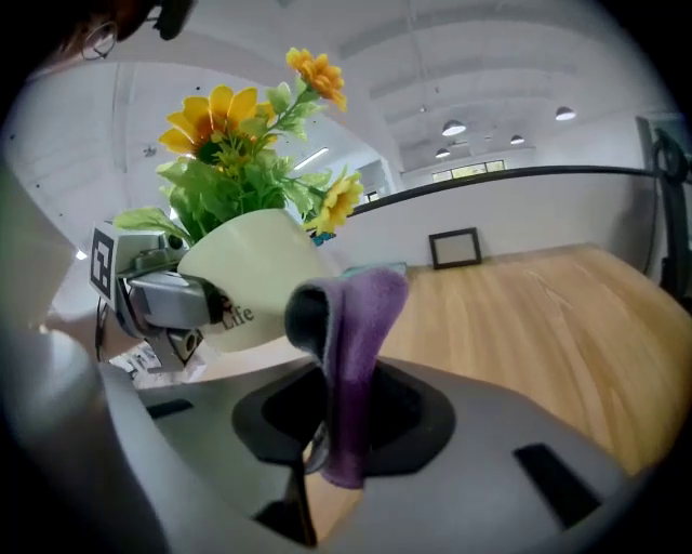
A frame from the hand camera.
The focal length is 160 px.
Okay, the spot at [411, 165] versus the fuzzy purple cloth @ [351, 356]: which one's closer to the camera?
fuzzy purple cloth @ [351, 356]
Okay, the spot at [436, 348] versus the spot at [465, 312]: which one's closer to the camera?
spot at [436, 348]
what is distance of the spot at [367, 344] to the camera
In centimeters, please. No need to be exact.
8
